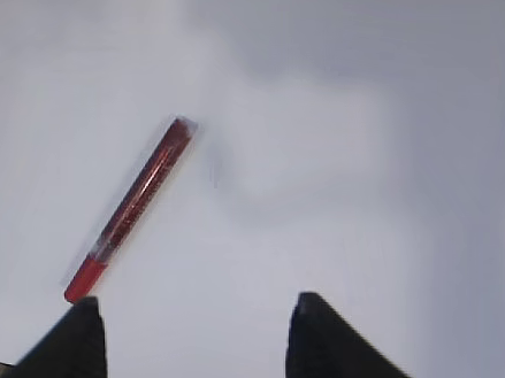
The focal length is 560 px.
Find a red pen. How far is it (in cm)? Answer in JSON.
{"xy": [132, 210], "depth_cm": 32.9}
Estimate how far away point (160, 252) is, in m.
0.341
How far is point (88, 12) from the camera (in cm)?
33.0
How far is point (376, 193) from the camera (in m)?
0.308
